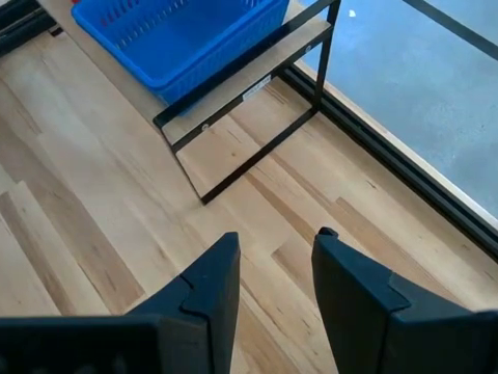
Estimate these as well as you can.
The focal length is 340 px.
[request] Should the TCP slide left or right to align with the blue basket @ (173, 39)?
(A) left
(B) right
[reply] A
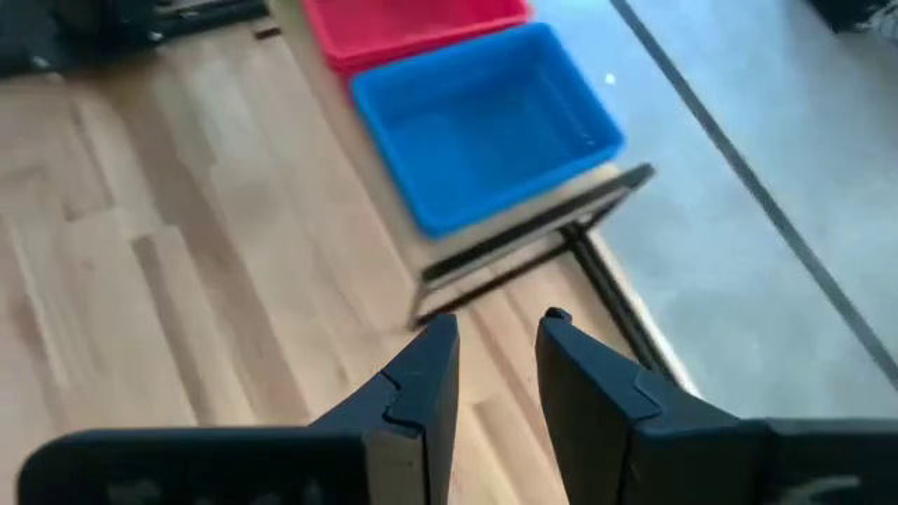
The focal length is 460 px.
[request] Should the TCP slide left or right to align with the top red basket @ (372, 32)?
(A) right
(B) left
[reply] B
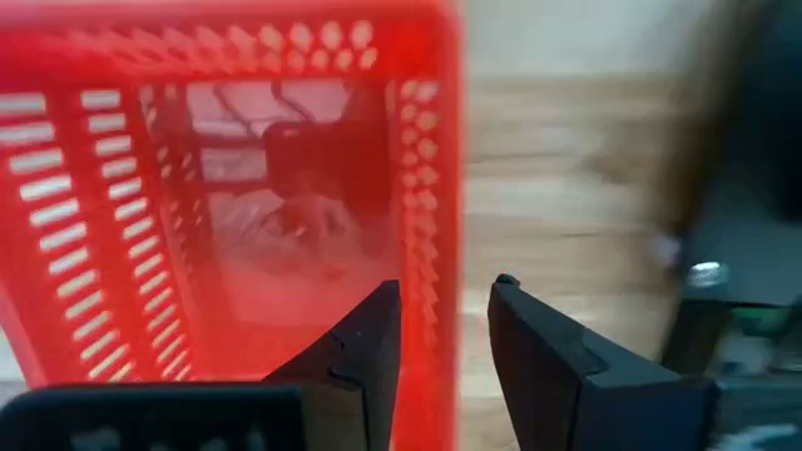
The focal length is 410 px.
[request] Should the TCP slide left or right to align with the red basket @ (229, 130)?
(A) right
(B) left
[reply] B
